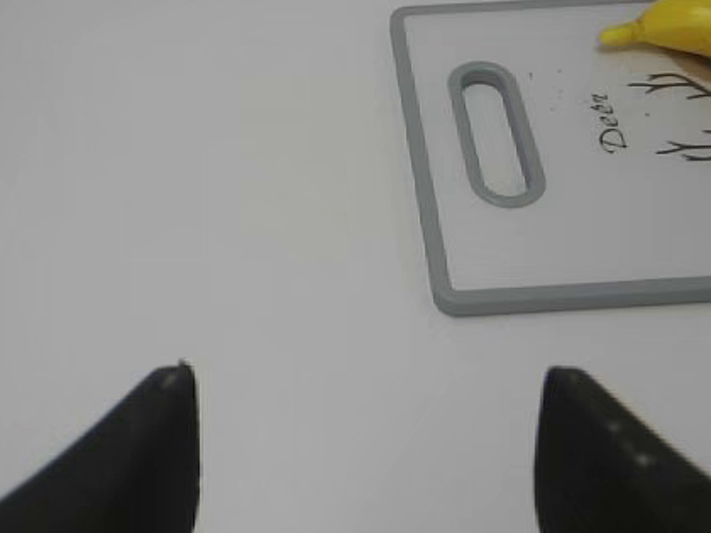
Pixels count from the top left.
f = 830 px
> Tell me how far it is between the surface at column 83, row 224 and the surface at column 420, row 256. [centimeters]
roughly 17.4 centimeters
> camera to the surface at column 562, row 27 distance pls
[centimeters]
roughly 51.2 centimeters
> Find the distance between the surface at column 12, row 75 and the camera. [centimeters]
roughly 49.5 centimeters
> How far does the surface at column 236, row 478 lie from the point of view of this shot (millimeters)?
roughly 352 millimeters
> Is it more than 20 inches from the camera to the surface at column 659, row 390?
no
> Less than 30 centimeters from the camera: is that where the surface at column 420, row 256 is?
no
